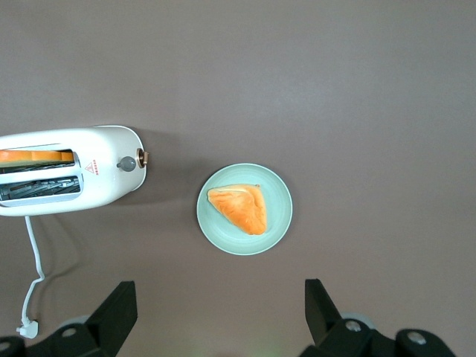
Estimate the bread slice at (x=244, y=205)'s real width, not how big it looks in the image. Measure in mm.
97mm.
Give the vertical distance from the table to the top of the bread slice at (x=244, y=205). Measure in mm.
44mm.
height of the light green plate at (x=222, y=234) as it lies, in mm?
17mm.
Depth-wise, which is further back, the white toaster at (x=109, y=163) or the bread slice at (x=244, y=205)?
The bread slice.
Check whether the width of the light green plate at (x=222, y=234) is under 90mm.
No.
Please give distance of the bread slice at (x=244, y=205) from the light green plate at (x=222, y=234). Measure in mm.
94mm.
